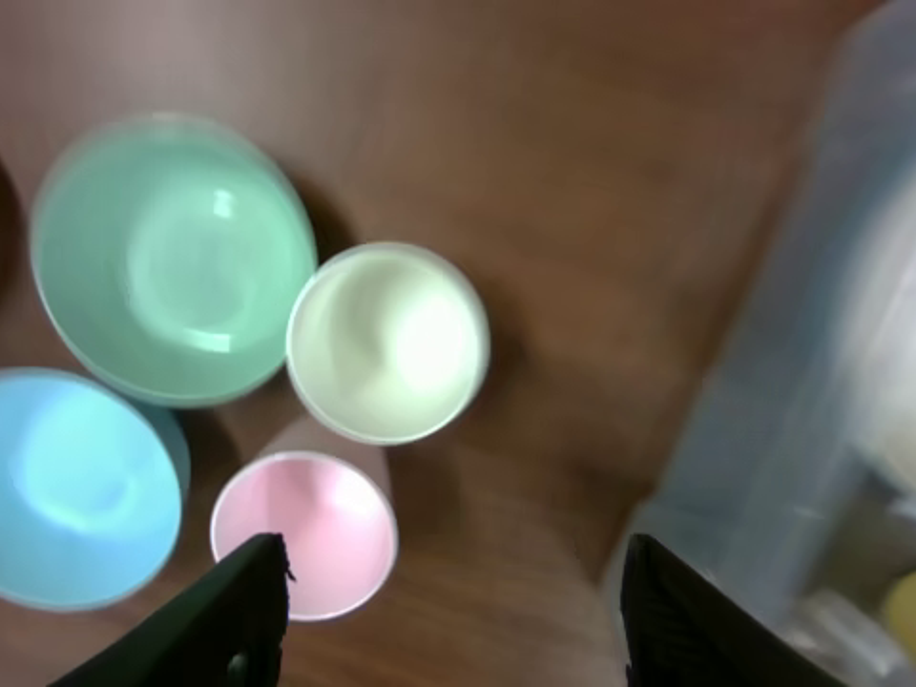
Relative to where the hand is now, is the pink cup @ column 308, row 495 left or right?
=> Left.
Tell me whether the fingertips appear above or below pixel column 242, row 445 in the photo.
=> Below.
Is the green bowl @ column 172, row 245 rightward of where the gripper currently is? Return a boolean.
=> False
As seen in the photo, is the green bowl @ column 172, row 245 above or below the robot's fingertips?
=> Above.
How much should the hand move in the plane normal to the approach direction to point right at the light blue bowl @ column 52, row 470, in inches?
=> Left 8.7 inches / down 5.4 inches.
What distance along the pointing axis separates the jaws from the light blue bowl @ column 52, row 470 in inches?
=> About 7.8 inches.
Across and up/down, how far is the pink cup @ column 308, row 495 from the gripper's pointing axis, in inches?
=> Left 3.2 inches / down 5.9 inches.
